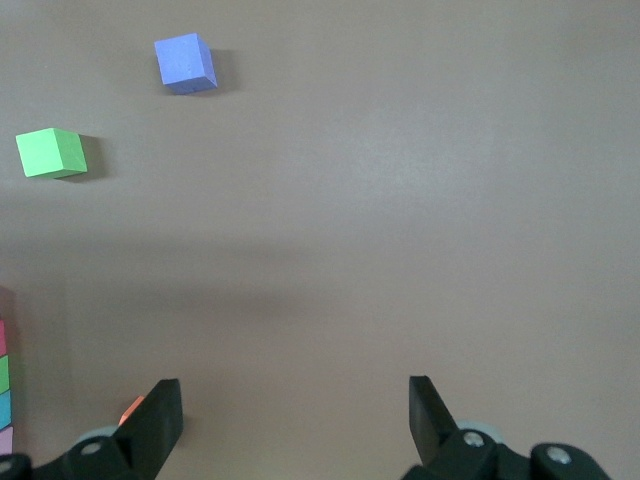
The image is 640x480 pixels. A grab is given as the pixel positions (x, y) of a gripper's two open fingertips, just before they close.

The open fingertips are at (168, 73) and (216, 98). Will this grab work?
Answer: No

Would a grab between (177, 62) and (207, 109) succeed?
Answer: No

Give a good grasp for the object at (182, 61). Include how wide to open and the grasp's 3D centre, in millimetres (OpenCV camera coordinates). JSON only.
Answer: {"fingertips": [[168, 90], [217, 79]], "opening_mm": 77, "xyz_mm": [-195, -236, 579]}

